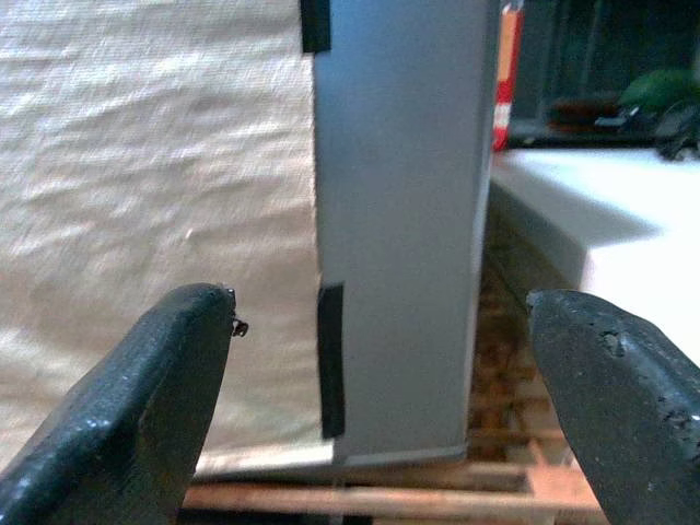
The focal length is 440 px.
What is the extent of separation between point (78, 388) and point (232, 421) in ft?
0.889

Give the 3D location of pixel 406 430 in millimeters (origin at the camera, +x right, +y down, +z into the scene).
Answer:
(41, 125, 320)

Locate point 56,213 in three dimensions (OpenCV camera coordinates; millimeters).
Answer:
(-170, -25, 256)

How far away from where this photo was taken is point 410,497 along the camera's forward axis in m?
0.327

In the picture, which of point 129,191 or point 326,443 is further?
point 326,443

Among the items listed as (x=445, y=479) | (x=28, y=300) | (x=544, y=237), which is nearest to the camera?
(x=28, y=300)

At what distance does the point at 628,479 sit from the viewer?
68mm

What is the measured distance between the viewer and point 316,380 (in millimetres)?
299

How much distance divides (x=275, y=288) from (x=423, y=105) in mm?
136

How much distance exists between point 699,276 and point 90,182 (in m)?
0.388

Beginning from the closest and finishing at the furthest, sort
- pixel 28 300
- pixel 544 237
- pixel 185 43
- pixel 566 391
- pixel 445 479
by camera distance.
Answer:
pixel 566 391 < pixel 185 43 < pixel 28 300 < pixel 445 479 < pixel 544 237

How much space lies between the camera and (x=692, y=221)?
16.33 inches

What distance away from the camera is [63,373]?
0.971 feet

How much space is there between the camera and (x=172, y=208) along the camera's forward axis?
252 mm

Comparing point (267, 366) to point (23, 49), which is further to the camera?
point (267, 366)

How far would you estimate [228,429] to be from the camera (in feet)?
1.025

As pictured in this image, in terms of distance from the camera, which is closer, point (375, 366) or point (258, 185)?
point (258, 185)

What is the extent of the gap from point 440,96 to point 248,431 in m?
0.253

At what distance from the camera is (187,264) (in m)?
0.264

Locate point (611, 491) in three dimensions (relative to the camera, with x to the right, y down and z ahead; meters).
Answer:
(0.043, 0.038, 0.073)

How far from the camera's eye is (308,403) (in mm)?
306

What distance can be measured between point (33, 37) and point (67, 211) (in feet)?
0.295

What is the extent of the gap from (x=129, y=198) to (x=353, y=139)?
13.1 centimetres
